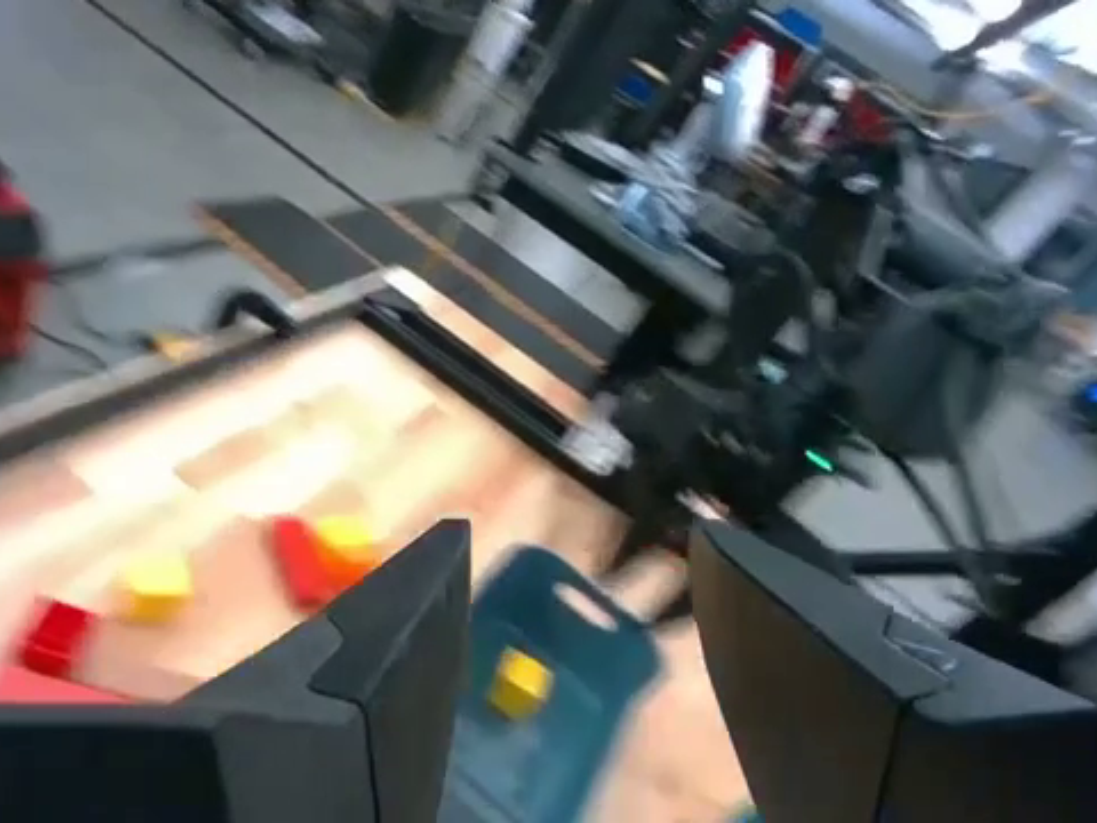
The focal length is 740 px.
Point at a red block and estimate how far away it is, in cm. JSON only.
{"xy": [55, 638], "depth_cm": 40.3}
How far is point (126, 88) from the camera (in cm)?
302.6
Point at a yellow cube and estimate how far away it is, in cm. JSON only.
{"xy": [522, 675], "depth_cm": 53.0}
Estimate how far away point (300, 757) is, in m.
0.046
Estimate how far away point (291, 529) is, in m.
0.552
